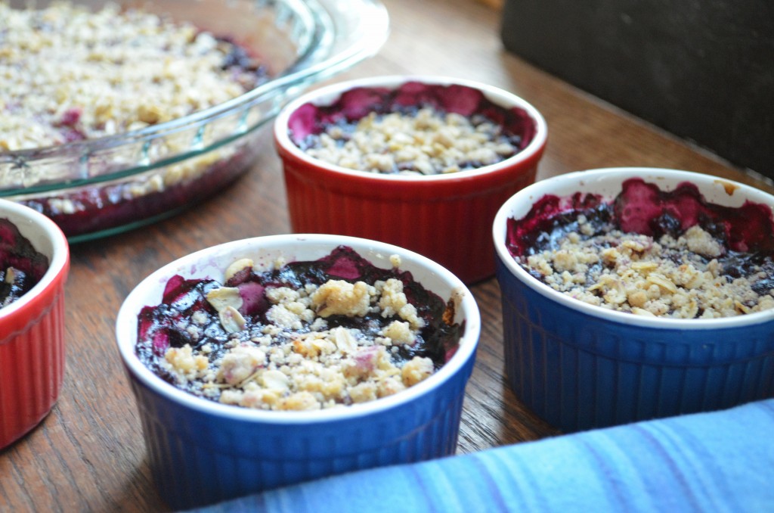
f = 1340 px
> Looking from the camera, how much further away is the red ramekin near (404,197) than the white ramekin rim near (292,417)?
Compared with the white ramekin rim near (292,417), the red ramekin near (404,197) is farther from the lens by 11 cm.
> In this picture, how far from the camera is the baked fruit dessert near (298,332)?
The depth of the baked fruit dessert near (298,332) is 37 cm.
> How far off is the surface at (535,331) from whoever took this picture?
The z-distance from the camera to the surface at (535,331) is 37 cm.
> What's the depth of the surface at (670,93) in this frame?
From the viewpoint of this photo, the surface at (670,93) is 52 cm away.
> What's the range from the camera to the surface at (336,213)?
Relative to the camera, the surface at (336,213) sits at a depth of 44 cm.
